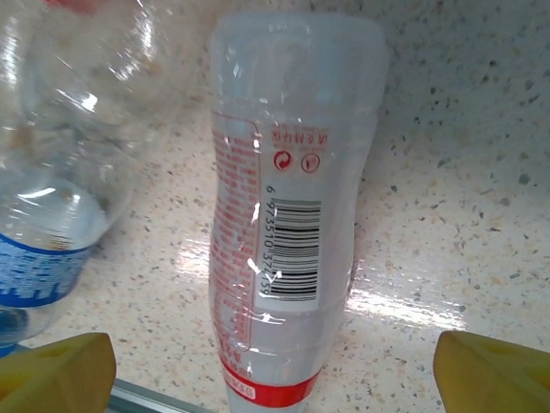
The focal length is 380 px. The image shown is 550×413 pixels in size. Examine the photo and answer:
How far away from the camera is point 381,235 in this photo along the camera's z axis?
162 mm

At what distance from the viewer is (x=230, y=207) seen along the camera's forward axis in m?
0.122

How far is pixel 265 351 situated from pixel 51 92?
0.135 metres

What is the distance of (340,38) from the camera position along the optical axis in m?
0.104

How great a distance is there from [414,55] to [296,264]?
0.302 ft

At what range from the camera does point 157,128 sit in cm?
18.8

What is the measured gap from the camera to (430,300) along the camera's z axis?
0.528 feet

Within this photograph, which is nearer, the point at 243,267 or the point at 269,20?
the point at 269,20

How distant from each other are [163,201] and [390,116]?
119 mm

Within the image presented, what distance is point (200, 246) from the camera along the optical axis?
0.194 metres

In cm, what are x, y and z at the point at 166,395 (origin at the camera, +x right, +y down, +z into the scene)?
(-6.7, 11.6, 22.5)

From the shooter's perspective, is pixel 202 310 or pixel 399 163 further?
pixel 202 310

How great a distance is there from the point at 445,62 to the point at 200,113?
10.7 centimetres

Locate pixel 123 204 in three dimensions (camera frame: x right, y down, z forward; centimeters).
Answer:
(-7.5, -0.1, 18.2)

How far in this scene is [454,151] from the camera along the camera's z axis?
14.6 cm

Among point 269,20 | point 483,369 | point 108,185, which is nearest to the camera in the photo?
point 483,369

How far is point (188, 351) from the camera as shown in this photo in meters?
0.212
